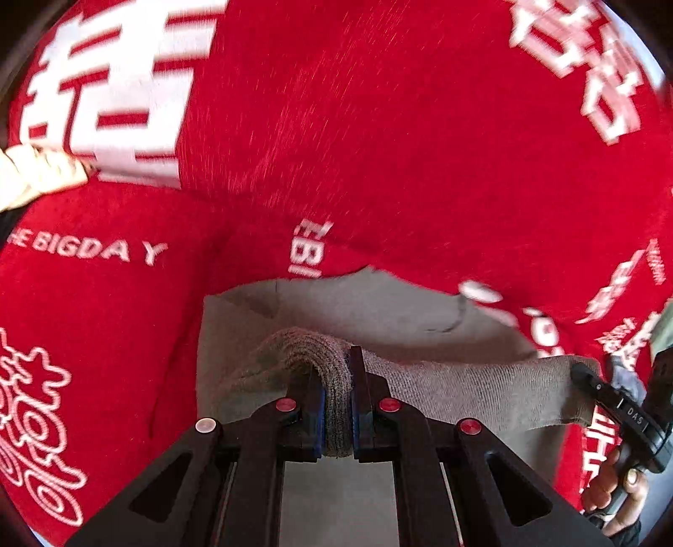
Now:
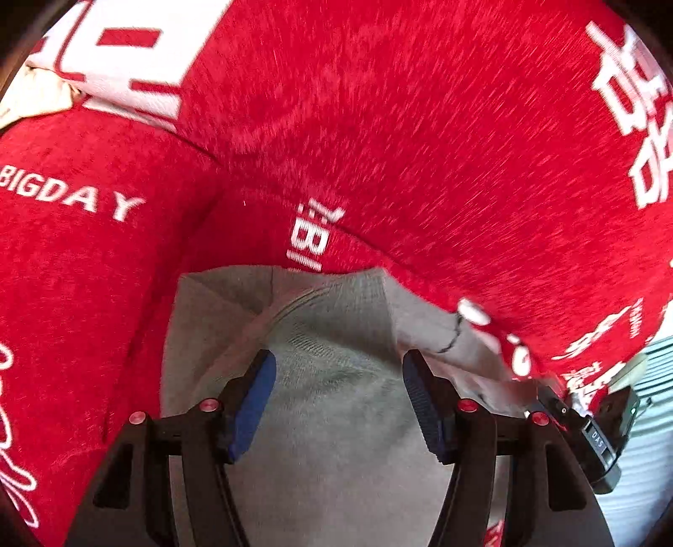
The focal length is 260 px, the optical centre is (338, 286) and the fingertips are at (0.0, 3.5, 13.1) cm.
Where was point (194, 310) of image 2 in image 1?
[218, 322]
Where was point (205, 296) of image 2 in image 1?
[224, 309]
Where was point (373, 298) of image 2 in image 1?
[367, 293]
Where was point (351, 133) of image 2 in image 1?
[313, 160]
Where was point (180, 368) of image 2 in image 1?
[212, 369]
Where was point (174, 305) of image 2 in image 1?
[202, 321]
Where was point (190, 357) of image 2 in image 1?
[220, 359]
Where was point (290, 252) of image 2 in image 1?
[292, 266]
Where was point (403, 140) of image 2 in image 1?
[355, 154]
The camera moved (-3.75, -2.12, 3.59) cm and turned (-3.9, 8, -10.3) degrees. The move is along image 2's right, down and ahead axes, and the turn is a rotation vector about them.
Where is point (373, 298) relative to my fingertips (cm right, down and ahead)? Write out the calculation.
In image 1: (367, 293)
Lens distortion: small
Without the rotation = (367, 293) rotated by (3.9, -8, 10.3) degrees = (331, 277)
Parallax in x = 331 - 373 = -42 px
Pixels from centre = 331 - 338 = -7 px
Depth = (focal length × move right - pixels from centre × move ahead) / parallax = (260 × (-3.75) - (-7) × 3.59) / (-42) = (-975 - (-25.13)) / (-42) = -949.87 / (-42) = 22.6 cm
Right of the camera = (x - centre x) × depth / focal length = (373 - 338) × 22.6 / 260 = 3.0 cm
Down from the camera = (y - centre y) × depth / focal length = (298 - 286) × 22.6 / 260 = 1.0 cm
From the fingertips = (right, down, depth) - fingertips = (3.0, 1.0, 22.6) - (0.0, 3.5, 13.1) = (3.0, -2.5, 9.5) cm
Would the fingertips close on that exact spot? no
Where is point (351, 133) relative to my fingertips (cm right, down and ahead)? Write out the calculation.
In image 1: (313, 160)
Lens distortion: large, but it mostly cancels out here
Without the rotation = (313, 160) rotated by (3.9, -8, 10.3) degrees = (300, 129)
Parallax in x = 300 - 351 = -51 px
Pixels from centre = 300 - 338 = -38 px
Depth = (focal length × move right - pixels from centre × move ahead) / parallax = (260 × (-3.75) - (-38) × 3.59) / (-51) = (-975 - (-136.42)) / (-51) = -838.58 / (-51) = 16.4 cm
Right of the camera ≈ 0.9 cm
Down from the camera ≈ -11.0 cm
From the fingertips = (right, down, depth) - fingertips = (0.9, -11.0, 16.4) - (0.0, 3.5, 13.1) = (0.9, -14.5, 3.3) cm
Would the fingertips close on that exact spot? no
